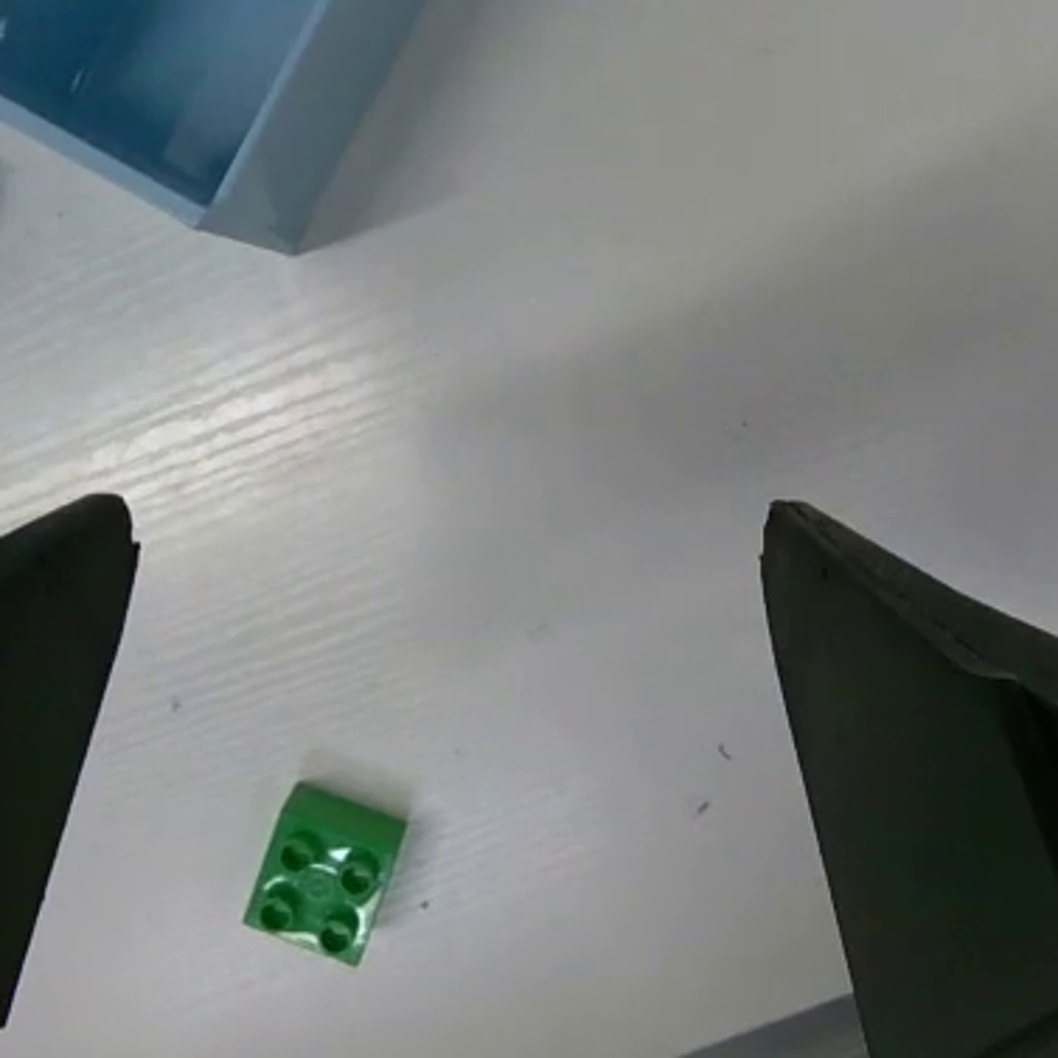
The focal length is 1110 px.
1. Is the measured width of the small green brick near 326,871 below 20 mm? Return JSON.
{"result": false}
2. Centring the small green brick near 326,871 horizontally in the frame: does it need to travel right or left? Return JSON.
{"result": "right"}
